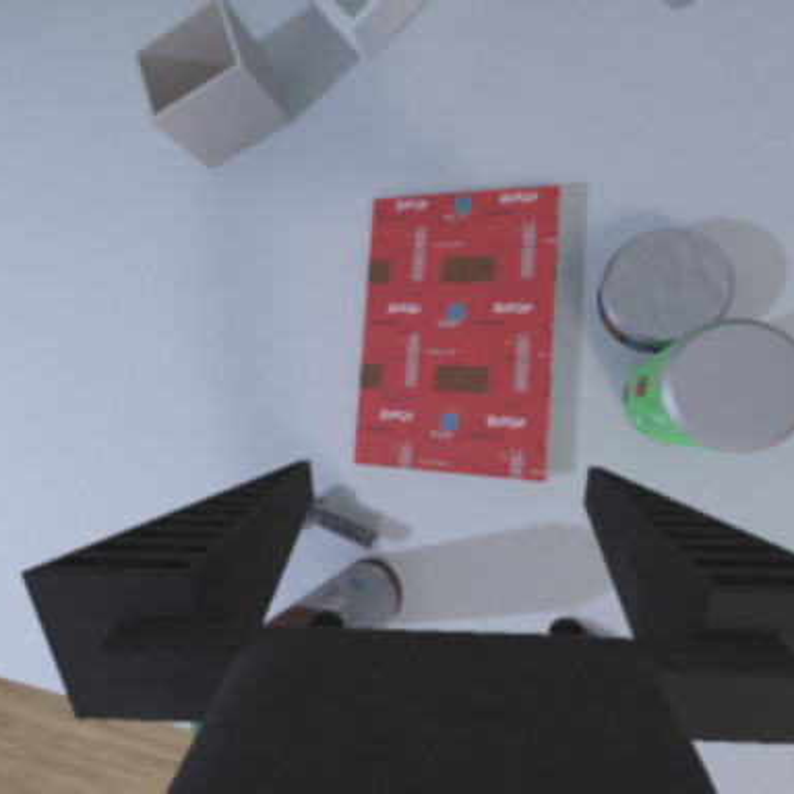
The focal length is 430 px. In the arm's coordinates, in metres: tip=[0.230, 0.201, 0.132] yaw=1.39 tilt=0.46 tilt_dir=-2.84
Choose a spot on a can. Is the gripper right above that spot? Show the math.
Can: at (722, 389)
Going straight down, the gripper lands at: (511, 449)
Offset right in the picture ≈ 0.108 m
Offset up in the picture ≈ 0.036 m
Picture right, in the arm's axes = (cos(yaw), sin(yaw)) = (cos(1.39), sin(1.39)) = (0.180, 0.984)
Picture up, in the arm's axes = (-sin(yaw), cos(yaw)) = (-0.984, 0.180)
Move = offset right * picture right + offset up * picture up = 0.108 * (0.180, 0.984) + 0.036 * (-0.984, 0.180) = (-0.016, 0.113) m
Target = tip + move = (0.230, 0.201) + (-0.016, 0.113) = (0.214, 0.314) m
Length of the move = sqrt((-0.016)^2 + 0.113^2) = 0.114 m
Lined up (within 0.02 m)? 0.114 >= 0.02, so no
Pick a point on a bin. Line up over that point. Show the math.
Bin: at (220, 104)
Going straight down, the gripper lands at: (511, 449)
Offset right in the picture ≈ -0.253 m
Offset up in the picture ≈ 0.296 m
Picture right, in the arm's axes = (cos(yaw), sin(yaw)) = (cos(1.39), sin(1.39)) = (0.180, 0.984)
Picture up, in the arm's axes = (-sin(yaw), cos(yaw)) = (-0.984, 0.180)
Move = offset right * picture right + offset up * picture up = -0.253 * (0.180, 0.984) + 0.296 * (-0.984, 0.180) = (-0.337, -0.196) m
Target = tip + move = (0.230, 0.201) + (-0.337, -0.196) = (-0.107, 0.005) m
Length of the move = sqrt((-0.337)^2 + (-0.196)^2) = 0.390 m
Lined up to begin with (within 0.02 m)? 0.390 >= 0.02, so no
